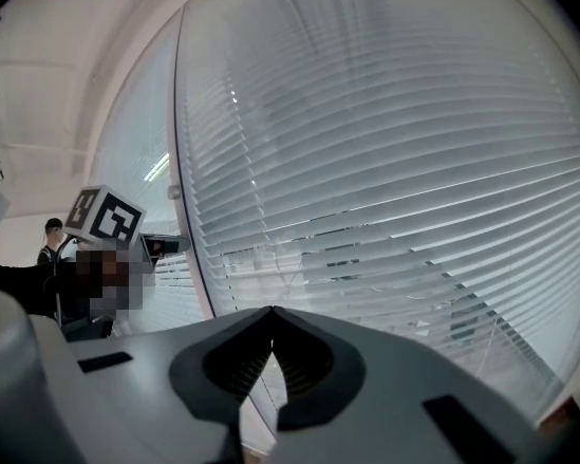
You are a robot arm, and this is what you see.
The photo places pixel [352, 225] at a depth of 197 mm.
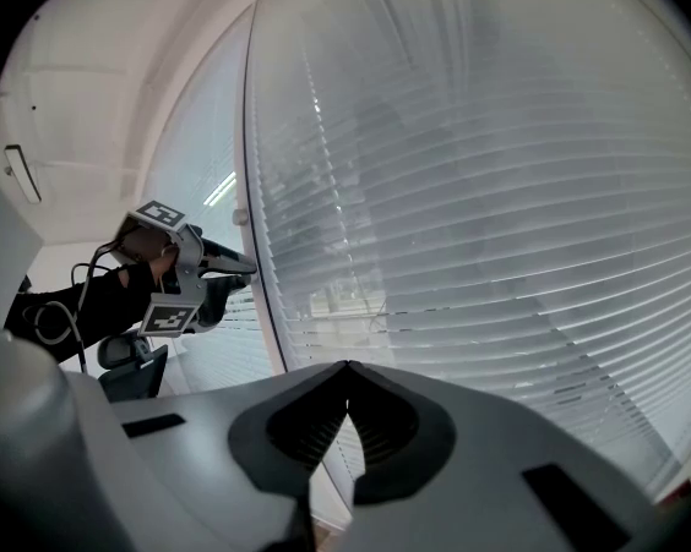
The photo places pixel [422, 296] at a depth of 195 mm.
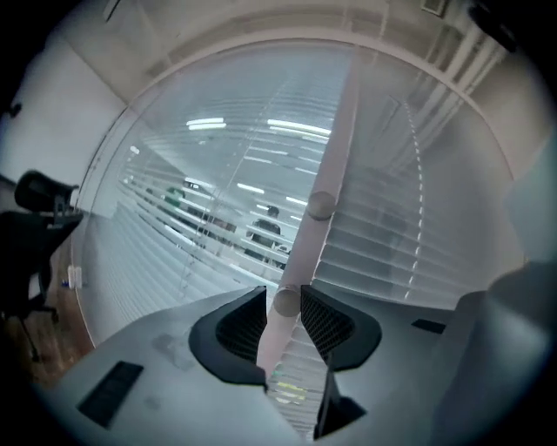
The photo places pixel [176, 191] at a depth of 218 mm.
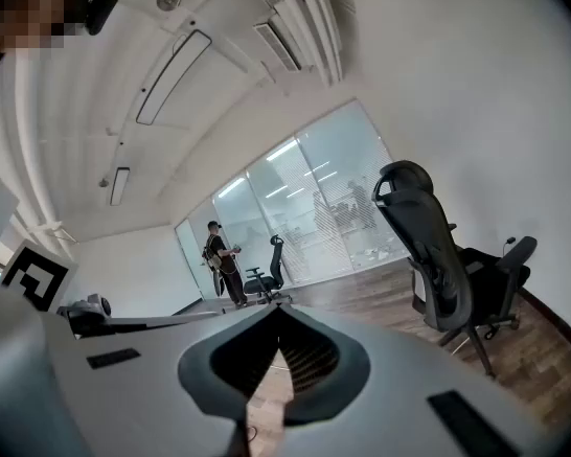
The photo places pixel [249, 301] at a depth of 2639 mm.
